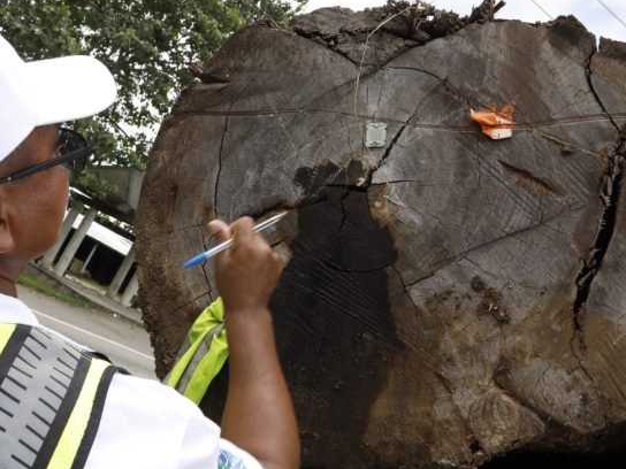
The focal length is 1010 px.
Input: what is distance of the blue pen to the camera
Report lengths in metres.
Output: 1.11m
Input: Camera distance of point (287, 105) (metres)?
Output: 1.38m
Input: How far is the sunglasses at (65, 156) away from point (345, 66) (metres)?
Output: 0.54m
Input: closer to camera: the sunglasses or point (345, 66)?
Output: the sunglasses
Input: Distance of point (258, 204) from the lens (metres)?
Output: 1.36m
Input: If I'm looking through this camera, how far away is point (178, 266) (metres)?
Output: 1.40m
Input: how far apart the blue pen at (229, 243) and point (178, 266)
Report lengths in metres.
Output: 0.30m
